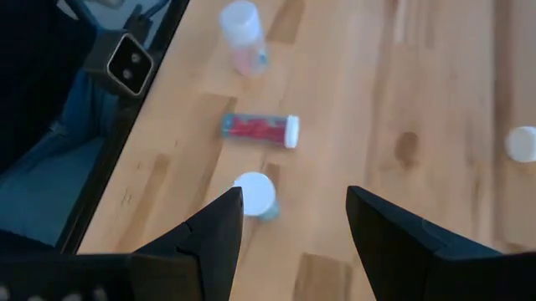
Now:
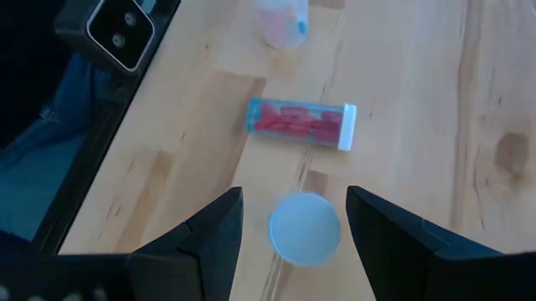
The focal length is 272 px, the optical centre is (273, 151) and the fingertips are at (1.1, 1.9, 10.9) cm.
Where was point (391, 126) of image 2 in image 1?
[325, 130]
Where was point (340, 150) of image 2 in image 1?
[287, 148]
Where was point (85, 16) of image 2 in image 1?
[106, 59]
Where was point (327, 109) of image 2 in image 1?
[279, 120]
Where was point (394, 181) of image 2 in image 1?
[326, 168]
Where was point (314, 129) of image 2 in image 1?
[270, 134]
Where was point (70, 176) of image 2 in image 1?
[92, 176]
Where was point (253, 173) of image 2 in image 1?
[228, 167]
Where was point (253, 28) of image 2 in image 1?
[227, 60]
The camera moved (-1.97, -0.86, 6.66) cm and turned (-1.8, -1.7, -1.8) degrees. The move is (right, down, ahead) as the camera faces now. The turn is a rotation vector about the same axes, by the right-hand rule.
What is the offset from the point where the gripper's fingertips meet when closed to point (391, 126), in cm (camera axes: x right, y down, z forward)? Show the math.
In image 1: (325, 130)
Lens distortion: small
Corrected for the turn = (325, 130) rotated by (1.8, 1.7, 1.8) degrees = (334, 123)
Parallax in x = 334 − 391 = -57 px
Pixels from centre = 334 − 273 = 61 px
Depth = (focal length × move right − pixels from centre × move ahead) ÷ parallax = (272 × (-1.97) − 61 × 6.66) ÷ (-57) = (-535.84 − 406.26) ÷ (-57) = -942.1 ÷ (-57) = 16.5 cm
Right of the camera = (x − centre x) × depth ÷ focal length = (391 − 273) × 16.5 ÷ 272 = 7.2 cm
Down from the camera = (y − centre y) × depth ÷ focal length = (126 − 151) × 16.5 ÷ 272 = -1.5 cm
Offset = (right, down, depth) − fingertips = (7.2, -1.5, 16.5) − (1.1, 1.9, 10.9) = (6.1, -3.4, 5.6) cm
Between the fingers? no
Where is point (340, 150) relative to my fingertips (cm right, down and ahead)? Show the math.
In image 1: (287, 148)
Lens distortion: small
Corrected for the turn = (287, 148) rotated by (1.8, 1.7, 1.8) degrees = (295, 140)
Parallax in x = 295 − 340 = -45 px
Pixels from centre = 295 − 273 = 22 px
Depth = (focal length × move right − pixels from centre × move ahead) ÷ parallax = (272 × (-1.97) − 22 × 6.66) ÷ (-45) = (-535.84 − 146.52) ÷ (-45) = -682.36 ÷ (-45) = 15.2 cm
Right of the camera = (x − centre x) × depth ÷ focal length = (340 − 273) × 15.2 ÷ 272 = 3.7 cm
Down from the camera = (y − centre y) × depth ÷ focal length = (150 − 151) × 15.2 ÷ 272 = -0.1 cm
Offset = (right, down, depth) − fingertips = (3.7, -0.1, 15.2) − (1.1, 1.9, 10.9) = (2.6, -2.0, 4.3) cm
Between the fingers? no
